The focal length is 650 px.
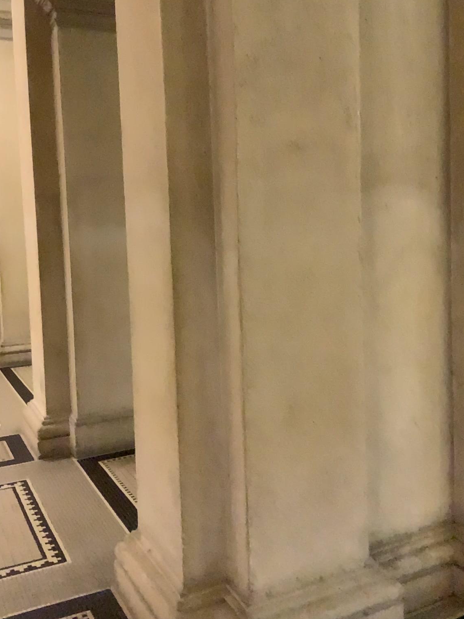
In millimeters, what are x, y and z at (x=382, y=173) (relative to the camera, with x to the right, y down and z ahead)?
(605, -547, 2593)

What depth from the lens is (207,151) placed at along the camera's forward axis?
236 centimetres

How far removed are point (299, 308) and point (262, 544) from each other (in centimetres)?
87

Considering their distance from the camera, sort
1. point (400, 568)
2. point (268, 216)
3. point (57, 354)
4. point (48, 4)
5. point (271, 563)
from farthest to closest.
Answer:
point (57, 354)
point (48, 4)
point (400, 568)
point (271, 563)
point (268, 216)

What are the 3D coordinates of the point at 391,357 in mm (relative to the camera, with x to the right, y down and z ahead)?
(659, 198, 2711)

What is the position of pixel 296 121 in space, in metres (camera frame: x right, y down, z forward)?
(0.23, -0.67, 2.29)

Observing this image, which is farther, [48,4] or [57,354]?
[57,354]

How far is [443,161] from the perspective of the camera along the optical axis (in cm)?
273

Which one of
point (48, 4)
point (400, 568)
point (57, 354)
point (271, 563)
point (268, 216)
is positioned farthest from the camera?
point (57, 354)

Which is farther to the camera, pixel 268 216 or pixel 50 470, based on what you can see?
pixel 50 470

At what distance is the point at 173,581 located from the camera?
8.38ft

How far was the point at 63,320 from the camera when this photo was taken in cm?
473

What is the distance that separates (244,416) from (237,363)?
0.62ft

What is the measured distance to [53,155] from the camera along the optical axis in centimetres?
449

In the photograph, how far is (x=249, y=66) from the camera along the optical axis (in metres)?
2.19

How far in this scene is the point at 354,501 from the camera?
2.58m

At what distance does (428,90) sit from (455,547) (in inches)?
77.0

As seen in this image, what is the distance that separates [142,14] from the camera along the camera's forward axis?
88.5 inches

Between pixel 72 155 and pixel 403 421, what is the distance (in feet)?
9.83

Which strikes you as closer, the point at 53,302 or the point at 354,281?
the point at 354,281

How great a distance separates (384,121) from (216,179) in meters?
0.77

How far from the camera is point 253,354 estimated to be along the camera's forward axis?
2.30m

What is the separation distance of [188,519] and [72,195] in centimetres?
279
